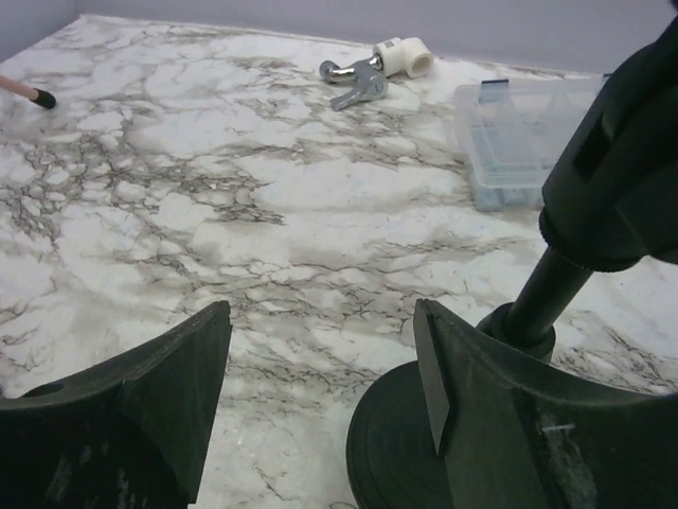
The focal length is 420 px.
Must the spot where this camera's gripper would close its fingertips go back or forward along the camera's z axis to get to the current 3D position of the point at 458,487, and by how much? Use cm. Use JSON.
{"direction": "back", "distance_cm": 3.9}

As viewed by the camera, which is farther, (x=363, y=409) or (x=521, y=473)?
(x=363, y=409)

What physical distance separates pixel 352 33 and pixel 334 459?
1.774 ft

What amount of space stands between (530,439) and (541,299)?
0.057 metres

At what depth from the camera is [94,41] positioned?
628mm

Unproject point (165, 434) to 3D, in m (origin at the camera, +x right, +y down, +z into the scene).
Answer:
(-0.041, 0.041, 0.096)

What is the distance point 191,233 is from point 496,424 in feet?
1.086

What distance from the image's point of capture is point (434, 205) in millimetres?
365

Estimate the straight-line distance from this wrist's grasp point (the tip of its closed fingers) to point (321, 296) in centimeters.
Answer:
16.5

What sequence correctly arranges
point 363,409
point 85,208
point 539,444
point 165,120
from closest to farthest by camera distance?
1. point 539,444
2. point 363,409
3. point 85,208
4. point 165,120

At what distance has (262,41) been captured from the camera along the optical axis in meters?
0.589

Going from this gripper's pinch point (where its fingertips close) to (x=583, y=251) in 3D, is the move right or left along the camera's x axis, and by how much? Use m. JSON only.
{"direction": "right", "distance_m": 0.059}

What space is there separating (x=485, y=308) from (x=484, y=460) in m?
0.222

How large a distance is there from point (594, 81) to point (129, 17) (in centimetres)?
70.0

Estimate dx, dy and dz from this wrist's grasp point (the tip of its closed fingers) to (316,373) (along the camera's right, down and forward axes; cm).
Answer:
(-1.2, 5.8, 12.7)

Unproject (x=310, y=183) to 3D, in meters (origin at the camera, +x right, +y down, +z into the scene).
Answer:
(-0.030, -0.069, 0.393)

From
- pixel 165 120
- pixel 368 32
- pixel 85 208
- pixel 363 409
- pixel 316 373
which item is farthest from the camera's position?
pixel 368 32

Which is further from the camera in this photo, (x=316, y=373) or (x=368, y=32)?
(x=368, y=32)

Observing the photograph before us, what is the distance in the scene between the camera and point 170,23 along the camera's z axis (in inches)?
25.61

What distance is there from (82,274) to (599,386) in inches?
14.83

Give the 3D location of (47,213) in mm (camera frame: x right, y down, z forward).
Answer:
(-282, -42, 392)

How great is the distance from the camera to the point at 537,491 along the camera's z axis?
0.066m

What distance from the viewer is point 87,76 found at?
55.8 centimetres

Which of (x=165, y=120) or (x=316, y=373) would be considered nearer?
(x=316, y=373)

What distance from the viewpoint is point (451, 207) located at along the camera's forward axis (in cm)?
36.2

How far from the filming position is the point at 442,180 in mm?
384

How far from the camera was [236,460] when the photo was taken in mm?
246
